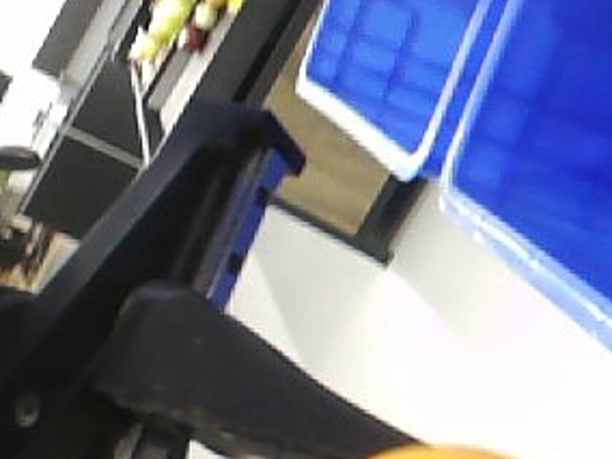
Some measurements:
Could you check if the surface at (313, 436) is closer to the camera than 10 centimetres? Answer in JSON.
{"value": false}
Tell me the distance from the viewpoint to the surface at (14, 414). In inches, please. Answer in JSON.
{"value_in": 7.0}
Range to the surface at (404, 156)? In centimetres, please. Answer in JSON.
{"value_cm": 65.9}
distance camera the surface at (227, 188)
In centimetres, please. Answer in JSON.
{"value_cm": 20.9}
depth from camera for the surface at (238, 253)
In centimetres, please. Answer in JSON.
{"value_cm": 20.9}
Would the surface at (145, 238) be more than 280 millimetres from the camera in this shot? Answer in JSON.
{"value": false}
